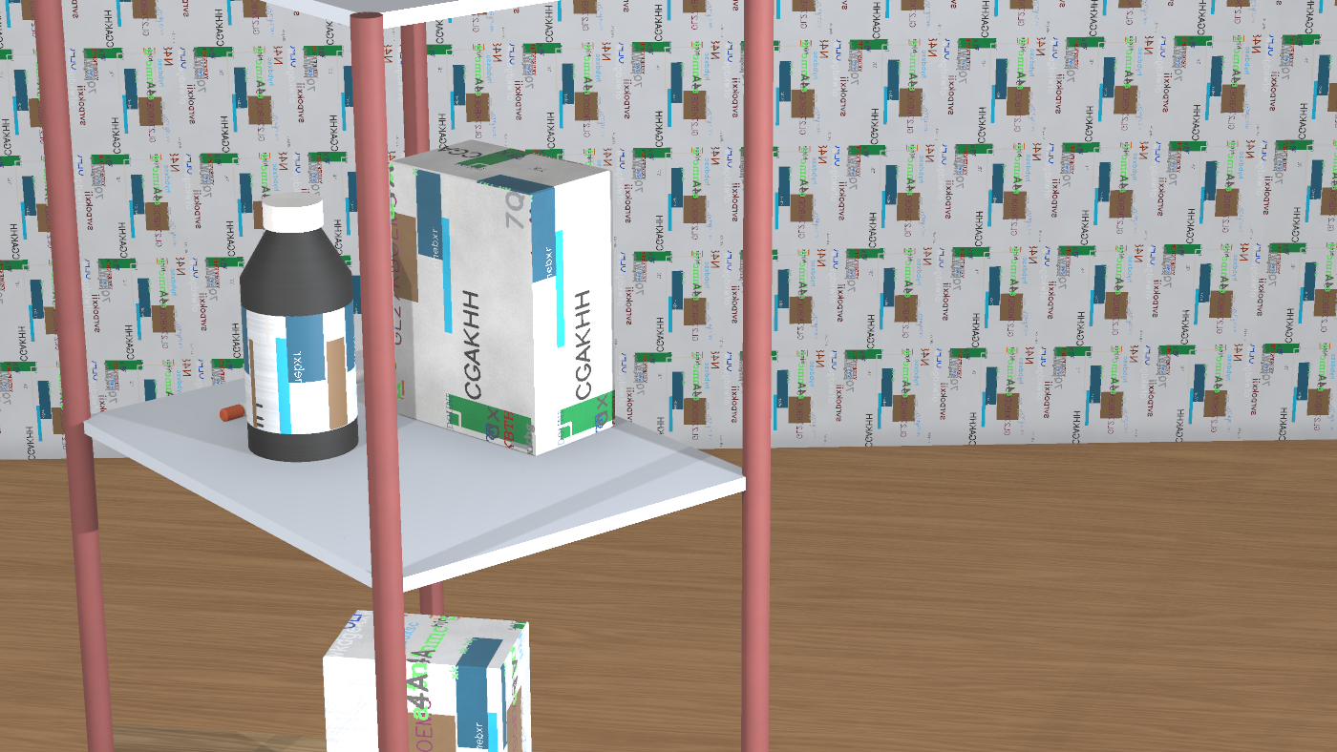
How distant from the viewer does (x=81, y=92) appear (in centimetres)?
425.2

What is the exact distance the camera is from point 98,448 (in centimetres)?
442.5

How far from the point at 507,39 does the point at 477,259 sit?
278.3 cm

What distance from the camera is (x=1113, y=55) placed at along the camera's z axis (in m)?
4.285

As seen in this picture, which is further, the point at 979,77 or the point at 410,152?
the point at 979,77

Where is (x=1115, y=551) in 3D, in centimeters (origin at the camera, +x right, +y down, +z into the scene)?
(61.0, 23.9, 406.5)

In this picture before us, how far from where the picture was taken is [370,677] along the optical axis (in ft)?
5.083

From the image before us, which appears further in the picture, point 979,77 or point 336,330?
point 979,77

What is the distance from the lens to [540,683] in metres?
3.662

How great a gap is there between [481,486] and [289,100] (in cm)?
286.8

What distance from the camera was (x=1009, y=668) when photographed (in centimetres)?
369.9

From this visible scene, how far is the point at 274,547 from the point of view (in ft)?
13.422

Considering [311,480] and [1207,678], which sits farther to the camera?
[1207,678]

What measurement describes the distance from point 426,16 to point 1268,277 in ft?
10.712

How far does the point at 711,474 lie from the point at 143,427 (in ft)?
0.999

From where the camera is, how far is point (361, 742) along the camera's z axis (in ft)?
5.126

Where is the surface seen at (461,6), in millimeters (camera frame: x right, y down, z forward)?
(-90, -161, 1299)

